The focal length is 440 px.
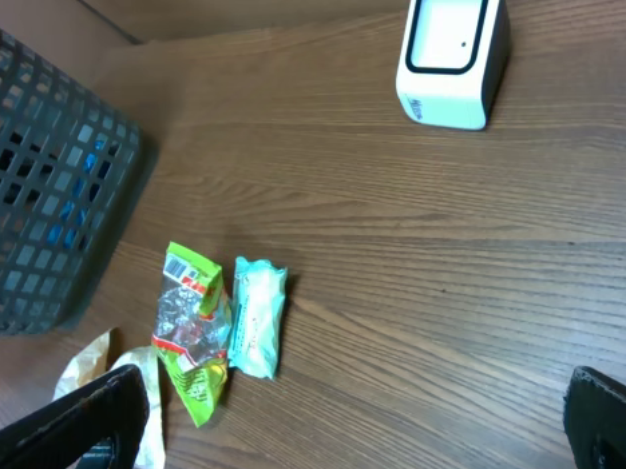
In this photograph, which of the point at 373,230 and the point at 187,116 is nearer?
the point at 373,230

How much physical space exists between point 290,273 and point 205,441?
21.1 cm

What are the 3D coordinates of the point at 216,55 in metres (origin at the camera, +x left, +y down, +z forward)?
(0.158, -0.296, 0.728)

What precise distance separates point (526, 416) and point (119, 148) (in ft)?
2.05

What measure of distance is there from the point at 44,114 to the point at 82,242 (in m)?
0.19

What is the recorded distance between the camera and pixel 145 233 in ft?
2.24

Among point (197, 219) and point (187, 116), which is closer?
point (197, 219)

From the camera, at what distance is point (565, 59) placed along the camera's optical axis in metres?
0.39

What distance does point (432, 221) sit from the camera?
0.42 m

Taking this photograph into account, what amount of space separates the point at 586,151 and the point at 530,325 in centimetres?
16.1

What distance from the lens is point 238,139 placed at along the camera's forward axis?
0.63 m

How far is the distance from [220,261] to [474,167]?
1.097ft

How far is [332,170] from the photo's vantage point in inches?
20.24

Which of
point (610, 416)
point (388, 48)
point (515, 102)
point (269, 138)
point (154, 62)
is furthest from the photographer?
point (154, 62)

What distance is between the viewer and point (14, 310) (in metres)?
0.62

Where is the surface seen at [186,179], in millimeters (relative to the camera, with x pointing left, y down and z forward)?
(187, -82, 667)

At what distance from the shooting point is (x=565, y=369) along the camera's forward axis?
32.1cm

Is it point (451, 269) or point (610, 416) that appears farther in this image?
point (451, 269)

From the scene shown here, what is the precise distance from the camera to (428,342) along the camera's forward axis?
0.39m

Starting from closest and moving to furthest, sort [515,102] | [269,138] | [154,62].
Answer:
[515,102] → [269,138] → [154,62]

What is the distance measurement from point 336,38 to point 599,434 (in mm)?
588

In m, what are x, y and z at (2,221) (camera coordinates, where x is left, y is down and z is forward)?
(0.384, -0.017, 0.572)

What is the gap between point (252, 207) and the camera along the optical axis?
1.873 feet
